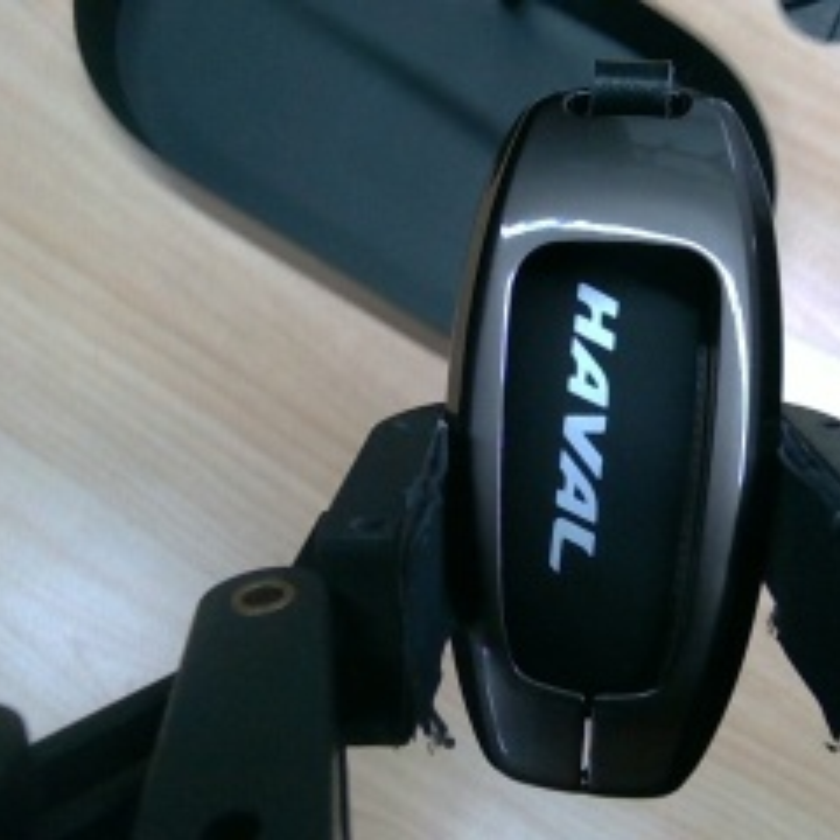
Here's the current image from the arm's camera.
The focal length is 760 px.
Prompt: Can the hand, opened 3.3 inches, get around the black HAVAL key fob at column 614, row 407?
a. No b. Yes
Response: b

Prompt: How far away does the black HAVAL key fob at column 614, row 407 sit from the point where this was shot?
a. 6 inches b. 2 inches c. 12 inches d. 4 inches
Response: d

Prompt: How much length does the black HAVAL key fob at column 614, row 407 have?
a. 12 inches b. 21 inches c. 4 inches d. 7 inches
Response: c

